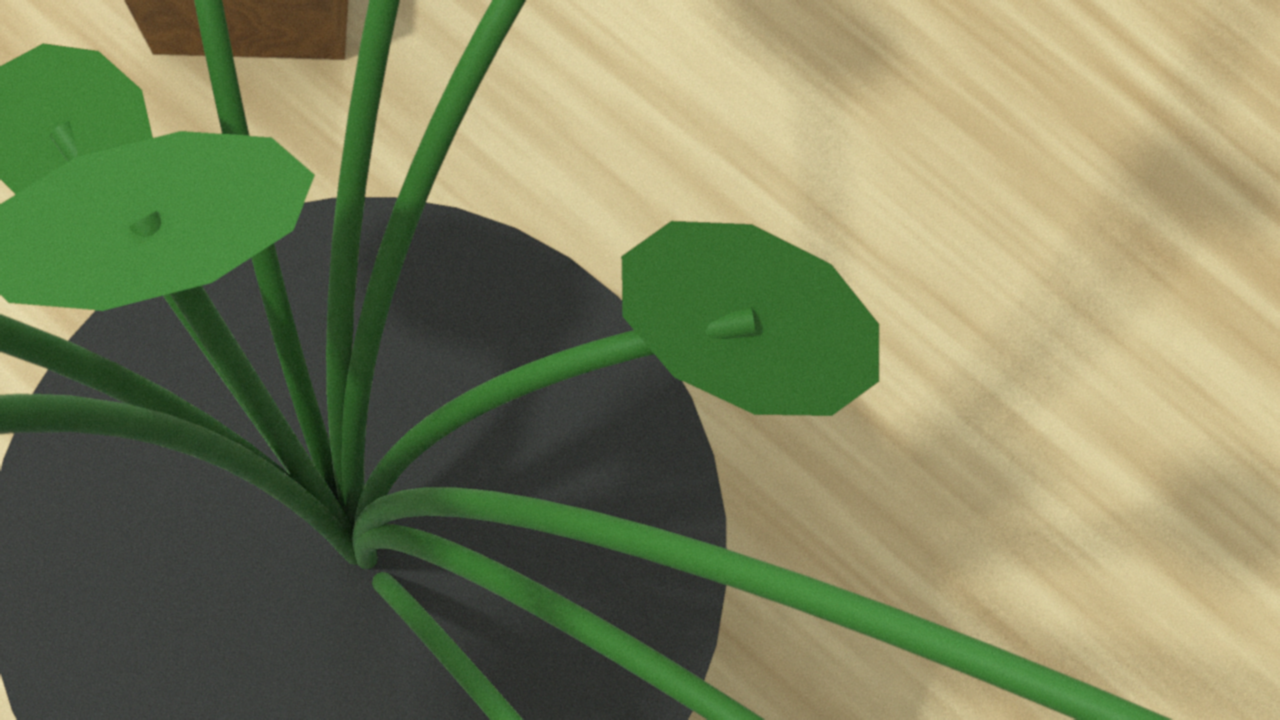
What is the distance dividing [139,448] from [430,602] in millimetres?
62

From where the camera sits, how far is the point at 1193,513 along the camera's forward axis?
598 mm

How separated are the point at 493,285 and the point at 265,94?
16.2 centimetres

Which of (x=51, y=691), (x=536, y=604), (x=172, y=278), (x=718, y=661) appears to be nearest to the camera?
(x=172, y=278)

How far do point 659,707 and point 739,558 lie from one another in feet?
0.600

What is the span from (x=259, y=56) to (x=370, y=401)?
6.84 inches

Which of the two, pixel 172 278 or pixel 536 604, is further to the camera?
pixel 536 604

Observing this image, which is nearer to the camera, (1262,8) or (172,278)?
(172,278)

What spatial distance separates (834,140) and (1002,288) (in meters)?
0.055

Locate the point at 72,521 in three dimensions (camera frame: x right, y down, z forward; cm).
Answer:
(-10.6, 3.0, 47.1)

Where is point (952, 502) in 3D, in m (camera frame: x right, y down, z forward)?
(0.074, 0.034, 0.599)

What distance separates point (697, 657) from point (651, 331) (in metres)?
0.137

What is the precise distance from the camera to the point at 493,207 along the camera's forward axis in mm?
616

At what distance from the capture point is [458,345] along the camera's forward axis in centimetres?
47.9

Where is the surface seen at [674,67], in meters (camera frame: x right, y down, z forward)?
(0.009, -0.072, 0.624)

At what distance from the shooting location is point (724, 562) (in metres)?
0.286

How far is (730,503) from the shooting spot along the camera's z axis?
1.964 ft

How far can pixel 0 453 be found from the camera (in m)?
0.601

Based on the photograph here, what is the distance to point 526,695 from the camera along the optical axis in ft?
1.523

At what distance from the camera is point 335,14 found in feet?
1.981

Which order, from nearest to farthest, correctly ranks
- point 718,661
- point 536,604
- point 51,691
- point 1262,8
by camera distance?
point 536,604 → point 51,691 → point 718,661 → point 1262,8

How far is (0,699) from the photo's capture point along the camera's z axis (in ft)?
1.928
